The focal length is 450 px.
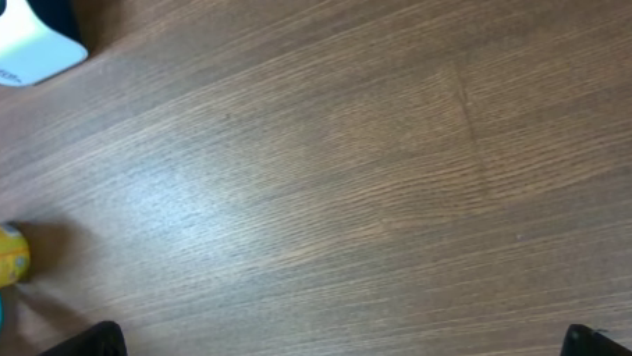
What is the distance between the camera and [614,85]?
10.59 inches

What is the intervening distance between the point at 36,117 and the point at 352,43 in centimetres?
29.2

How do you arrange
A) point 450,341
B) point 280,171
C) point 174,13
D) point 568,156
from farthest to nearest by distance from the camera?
1. point 174,13
2. point 280,171
3. point 450,341
4. point 568,156

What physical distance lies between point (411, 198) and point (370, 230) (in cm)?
3.7

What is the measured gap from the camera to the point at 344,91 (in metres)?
0.324

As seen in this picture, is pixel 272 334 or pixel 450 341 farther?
pixel 272 334

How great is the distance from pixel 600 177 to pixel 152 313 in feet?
1.155

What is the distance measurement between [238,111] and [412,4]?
149 mm

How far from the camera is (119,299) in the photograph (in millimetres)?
392

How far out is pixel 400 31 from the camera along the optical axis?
0.310 meters

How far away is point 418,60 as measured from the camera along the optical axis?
0.306 metres

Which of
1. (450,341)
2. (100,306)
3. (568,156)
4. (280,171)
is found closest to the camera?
(568,156)

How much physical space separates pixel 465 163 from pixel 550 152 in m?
0.054

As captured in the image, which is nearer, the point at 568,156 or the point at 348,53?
the point at 568,156

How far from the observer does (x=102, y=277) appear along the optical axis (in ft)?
1.302

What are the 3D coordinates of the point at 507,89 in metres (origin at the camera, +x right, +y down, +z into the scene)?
(0.126, -0.058, 0.289)

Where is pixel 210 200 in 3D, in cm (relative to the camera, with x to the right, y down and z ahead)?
(-8.2, 1.8, 36.1)

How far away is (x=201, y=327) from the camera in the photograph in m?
0.368

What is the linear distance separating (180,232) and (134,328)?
0.096 m

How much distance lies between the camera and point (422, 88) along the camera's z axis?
306 millimetres

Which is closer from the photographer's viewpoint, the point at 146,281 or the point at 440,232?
the point at 440,232

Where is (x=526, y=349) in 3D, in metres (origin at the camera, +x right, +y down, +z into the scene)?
(0.140, 0.114, 0.291)

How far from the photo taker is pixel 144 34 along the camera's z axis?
14.76 inches
